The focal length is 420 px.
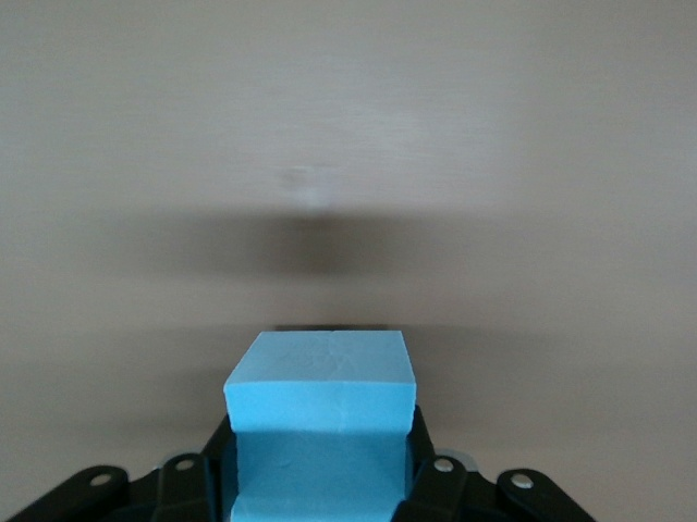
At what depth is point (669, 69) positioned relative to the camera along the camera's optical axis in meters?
0.170

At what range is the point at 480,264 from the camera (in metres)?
0.184

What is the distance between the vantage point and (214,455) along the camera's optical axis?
0.123m

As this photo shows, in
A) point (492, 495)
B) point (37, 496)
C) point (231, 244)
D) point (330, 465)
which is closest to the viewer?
point (492, 495)

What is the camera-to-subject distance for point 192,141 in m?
0.170

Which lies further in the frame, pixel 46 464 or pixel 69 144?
pixel 46 464

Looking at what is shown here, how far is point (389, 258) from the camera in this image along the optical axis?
18.3cm

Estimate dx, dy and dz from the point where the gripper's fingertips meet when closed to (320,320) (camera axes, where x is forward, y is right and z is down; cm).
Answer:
(2.4, -0.4, -3.8)

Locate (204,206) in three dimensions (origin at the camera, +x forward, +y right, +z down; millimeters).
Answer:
(175, -61, -25)

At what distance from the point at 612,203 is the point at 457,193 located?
0.068 metres

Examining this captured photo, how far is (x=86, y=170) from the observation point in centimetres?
17.1

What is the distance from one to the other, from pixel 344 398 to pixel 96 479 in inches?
2.63

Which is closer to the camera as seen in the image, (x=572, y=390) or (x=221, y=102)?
(x=221, y=102)

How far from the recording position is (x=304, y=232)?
18.0 cm

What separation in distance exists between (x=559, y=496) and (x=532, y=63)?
154 mm

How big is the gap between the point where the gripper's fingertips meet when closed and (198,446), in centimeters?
7.7

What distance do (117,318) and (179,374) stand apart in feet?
0.121

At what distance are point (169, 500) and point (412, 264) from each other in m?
0.124

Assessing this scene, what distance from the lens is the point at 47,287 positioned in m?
0.180

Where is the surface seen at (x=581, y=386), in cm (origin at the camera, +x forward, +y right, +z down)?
(19.7, 10.8, 5.7)

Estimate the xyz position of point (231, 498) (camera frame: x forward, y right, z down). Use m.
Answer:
(0.134, -0.039, 0.075)

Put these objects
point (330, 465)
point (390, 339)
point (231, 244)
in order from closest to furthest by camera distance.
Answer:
point (330, 465) → point (390, 339) → point (231, 244)

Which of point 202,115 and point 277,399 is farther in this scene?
point 202,115

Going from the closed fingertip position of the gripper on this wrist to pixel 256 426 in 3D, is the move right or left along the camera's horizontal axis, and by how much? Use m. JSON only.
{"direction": "left", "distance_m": 0.019}

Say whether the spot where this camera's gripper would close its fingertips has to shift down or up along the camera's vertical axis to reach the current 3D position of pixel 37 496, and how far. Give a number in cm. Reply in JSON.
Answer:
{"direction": "down", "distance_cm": 4.9}

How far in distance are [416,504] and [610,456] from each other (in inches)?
6.50

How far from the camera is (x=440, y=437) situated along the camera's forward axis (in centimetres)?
20.2
